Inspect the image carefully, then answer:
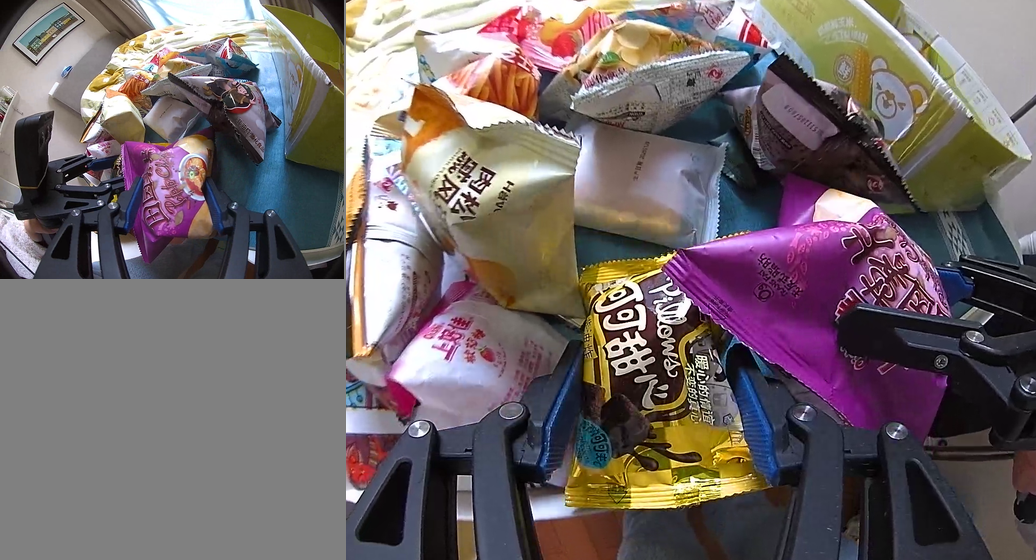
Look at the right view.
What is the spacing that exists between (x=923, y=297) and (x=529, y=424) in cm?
14.4

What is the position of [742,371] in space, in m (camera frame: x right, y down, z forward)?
(0.017, 0.030, 0.104)

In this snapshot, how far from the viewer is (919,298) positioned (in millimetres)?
108

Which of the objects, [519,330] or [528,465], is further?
[519,330]

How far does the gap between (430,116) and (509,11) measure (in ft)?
0.62

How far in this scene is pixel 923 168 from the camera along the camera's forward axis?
0.612 feet

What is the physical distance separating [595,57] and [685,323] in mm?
165

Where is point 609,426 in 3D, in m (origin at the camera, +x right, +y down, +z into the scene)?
(-0.028, 0.052, 0.105)

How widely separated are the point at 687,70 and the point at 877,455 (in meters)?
0.21

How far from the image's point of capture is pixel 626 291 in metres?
0.13

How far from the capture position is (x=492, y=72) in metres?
0.14

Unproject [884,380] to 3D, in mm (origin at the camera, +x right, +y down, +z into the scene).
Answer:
(81, 41, 114)

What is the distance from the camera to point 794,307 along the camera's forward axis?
0.12 m

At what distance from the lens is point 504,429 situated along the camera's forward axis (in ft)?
0.22

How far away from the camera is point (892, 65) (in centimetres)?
16.7

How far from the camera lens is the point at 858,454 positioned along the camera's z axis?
0.227 ft

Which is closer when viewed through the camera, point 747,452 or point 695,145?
point 747,452

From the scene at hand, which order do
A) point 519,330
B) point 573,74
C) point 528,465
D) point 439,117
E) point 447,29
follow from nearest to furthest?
point 528,465 → point 439,117 → point 519,330 → point 573,74 → point 447,29

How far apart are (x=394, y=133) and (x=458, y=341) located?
0.363 ft

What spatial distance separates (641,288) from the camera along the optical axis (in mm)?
127

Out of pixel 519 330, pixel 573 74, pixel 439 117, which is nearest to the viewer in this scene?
pixel 439 117

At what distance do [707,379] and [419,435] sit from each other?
95 mm

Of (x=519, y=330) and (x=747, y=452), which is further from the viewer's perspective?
(x=519, y=330)
